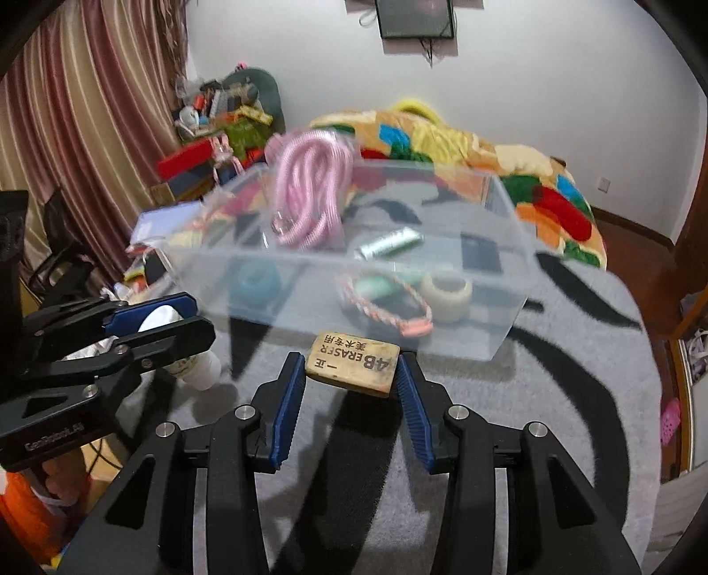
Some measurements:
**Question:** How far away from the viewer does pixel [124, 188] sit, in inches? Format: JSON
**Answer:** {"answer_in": 45.5}

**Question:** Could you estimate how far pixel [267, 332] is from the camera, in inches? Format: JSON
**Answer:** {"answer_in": 7.9}

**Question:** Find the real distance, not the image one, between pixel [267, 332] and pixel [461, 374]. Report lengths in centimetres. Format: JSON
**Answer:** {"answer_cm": 14.2}

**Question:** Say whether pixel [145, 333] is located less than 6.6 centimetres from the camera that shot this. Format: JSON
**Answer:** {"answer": false}

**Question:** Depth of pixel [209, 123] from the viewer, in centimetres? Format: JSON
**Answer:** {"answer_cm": 137.0}

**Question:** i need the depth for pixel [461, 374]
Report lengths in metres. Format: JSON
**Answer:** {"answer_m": 0.158}

